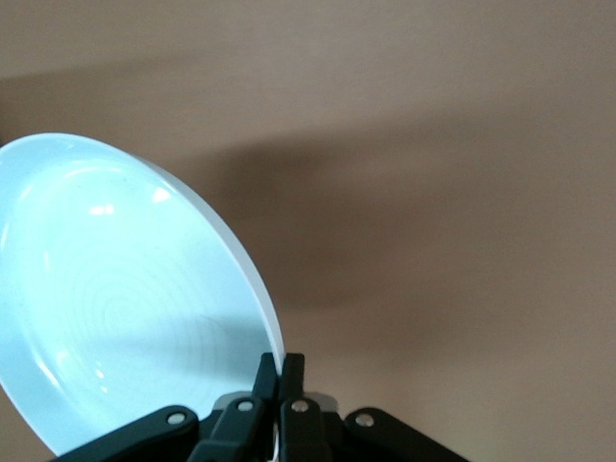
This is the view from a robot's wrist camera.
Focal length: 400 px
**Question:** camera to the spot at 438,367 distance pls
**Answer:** Somewhere near 49.4 centimeters.

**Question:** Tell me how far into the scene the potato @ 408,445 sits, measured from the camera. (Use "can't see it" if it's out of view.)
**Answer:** can't see it

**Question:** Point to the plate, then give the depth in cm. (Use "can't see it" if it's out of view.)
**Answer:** 115,295, 18.3 centimeters

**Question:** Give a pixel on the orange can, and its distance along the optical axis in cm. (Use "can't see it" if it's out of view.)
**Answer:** can't see it

